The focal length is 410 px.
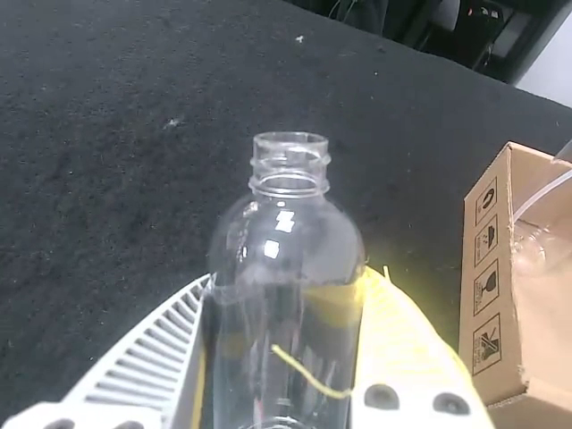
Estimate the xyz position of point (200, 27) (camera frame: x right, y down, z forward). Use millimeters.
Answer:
(-65, -159, 354)

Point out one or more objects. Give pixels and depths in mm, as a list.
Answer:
- uncapped bottle [286,241]: 104 mm

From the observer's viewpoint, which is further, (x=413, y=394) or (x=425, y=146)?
(x=425, y=146)

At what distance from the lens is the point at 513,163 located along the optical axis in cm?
24.7

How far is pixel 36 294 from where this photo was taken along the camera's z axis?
19.2cm

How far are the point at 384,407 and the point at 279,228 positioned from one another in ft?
0.157

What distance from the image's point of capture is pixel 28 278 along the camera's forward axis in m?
0.196

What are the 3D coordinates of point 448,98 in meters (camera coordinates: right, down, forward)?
(0.152, -0.098, 0.359)

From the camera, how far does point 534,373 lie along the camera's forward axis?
21.6 cm

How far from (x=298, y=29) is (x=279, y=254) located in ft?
1.098

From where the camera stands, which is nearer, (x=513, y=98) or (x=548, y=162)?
(x=548, y=162)

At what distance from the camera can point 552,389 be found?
0.513ft

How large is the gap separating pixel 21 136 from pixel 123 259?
10.9cm

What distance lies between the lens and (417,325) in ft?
0.322

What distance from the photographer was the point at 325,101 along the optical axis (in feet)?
1.063

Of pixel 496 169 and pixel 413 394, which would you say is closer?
pixel 413 394

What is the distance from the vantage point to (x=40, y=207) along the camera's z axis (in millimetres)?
220

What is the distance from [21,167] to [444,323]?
0.253 m
